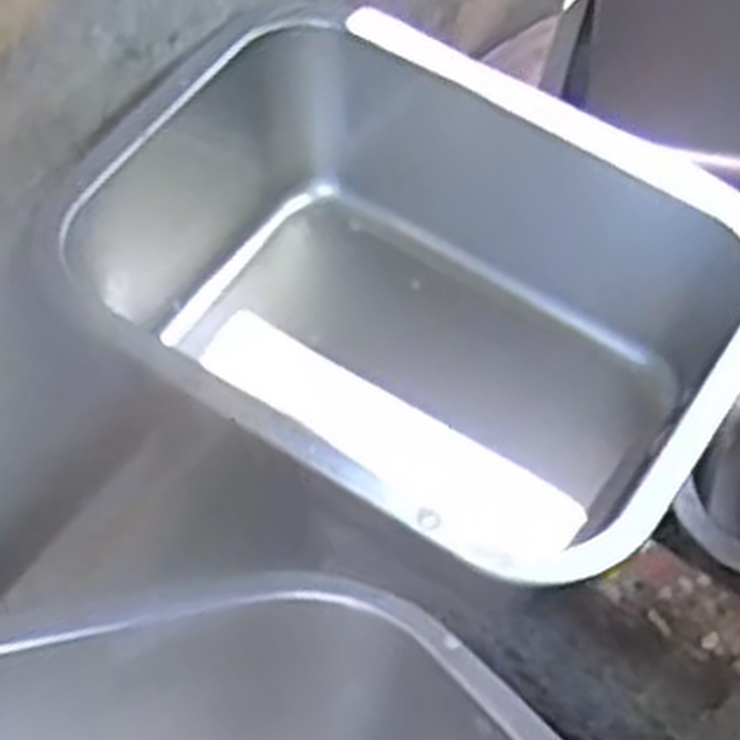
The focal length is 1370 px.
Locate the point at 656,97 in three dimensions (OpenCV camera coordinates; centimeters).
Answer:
(14.4, -13.6, 68.1)

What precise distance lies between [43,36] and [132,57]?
56 millimetres

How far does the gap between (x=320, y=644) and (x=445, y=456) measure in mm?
168

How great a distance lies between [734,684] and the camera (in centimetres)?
54.6

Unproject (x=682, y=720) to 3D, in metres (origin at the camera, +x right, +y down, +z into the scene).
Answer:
(0.139, 0.156, 0.600)

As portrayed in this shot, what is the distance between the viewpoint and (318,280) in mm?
641

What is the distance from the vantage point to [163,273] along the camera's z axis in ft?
2.040

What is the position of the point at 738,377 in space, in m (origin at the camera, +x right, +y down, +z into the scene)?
(0.135, 0.003, 0.497)

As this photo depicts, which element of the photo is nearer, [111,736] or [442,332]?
[111,736]

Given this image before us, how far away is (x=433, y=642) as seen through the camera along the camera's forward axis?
0.425m

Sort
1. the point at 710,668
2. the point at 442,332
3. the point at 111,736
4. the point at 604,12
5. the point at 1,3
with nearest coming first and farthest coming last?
the point at 111,736
the point at 1,3
the point at 710,668
the point at 442,332
the point at 604,12

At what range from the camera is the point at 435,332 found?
0.629 metres

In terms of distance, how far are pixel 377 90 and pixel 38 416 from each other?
0.710ft

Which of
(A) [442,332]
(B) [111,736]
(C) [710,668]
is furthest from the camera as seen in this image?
(A) [442,332]

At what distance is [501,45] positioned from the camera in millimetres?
851

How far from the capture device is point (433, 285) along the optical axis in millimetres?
641

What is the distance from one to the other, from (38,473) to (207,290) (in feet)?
0.414

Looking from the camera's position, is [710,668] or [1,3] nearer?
[1,3]

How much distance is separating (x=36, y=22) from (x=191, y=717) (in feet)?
0.822

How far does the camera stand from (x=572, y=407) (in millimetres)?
607

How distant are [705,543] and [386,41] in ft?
0.834

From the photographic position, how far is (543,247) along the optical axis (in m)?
0.640
